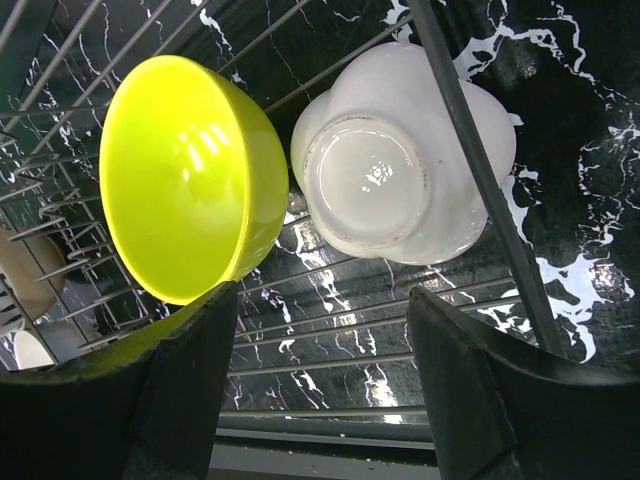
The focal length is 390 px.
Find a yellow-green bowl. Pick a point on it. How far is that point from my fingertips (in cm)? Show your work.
Where the fingertips would meet: pixel (319, 295), depth ≈ 14.9 cm
Yellow-green bowl: pixel (194, 179), depth ≈ 21.5 cm
Forward = object depth - fingertip depth = 21.5 - 14.9 = 6.6 cm
Right of the fingertips ≈ -6.9 cm
Down from the fingertips ≈ -5.5 cm
Total distance = √(forward² + right² + down²) = √(6.6² + (-6.9)² + (-5.5)²) = 11.0 cm
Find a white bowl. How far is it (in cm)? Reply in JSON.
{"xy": [383, 174], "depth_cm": 14.3}
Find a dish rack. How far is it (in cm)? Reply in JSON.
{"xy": [45, 189], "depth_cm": 38.2}
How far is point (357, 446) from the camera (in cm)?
32.6
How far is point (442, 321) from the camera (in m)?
0.106
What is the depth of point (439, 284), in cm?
22.3
